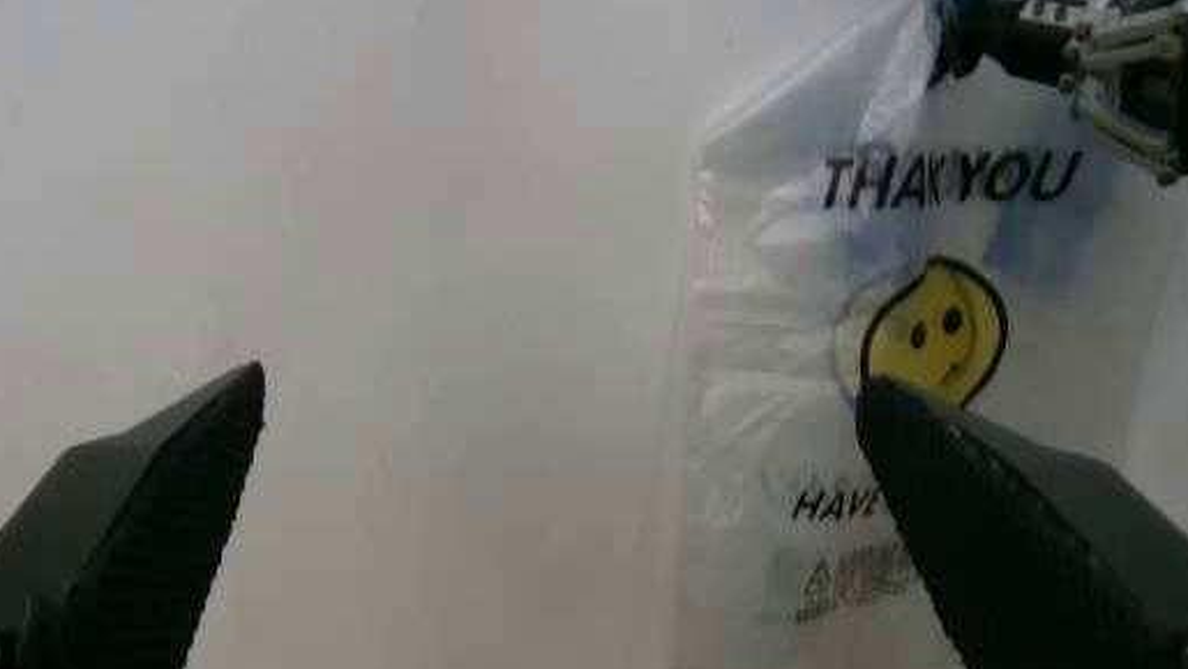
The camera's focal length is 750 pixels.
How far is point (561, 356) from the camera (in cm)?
49.4
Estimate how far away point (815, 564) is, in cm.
47.8
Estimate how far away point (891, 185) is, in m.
0.456
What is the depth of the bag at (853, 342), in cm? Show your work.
Real size ≈ 32.0 cm
Endpoints: (682, 300), (1130, 411)
Size in pixels = √((1130 - 682)² + (411 - 300)²) = 462 px
Depth = focal length × real size / size in pixels = 750 × 32.0 / 462 = 51.9 cm
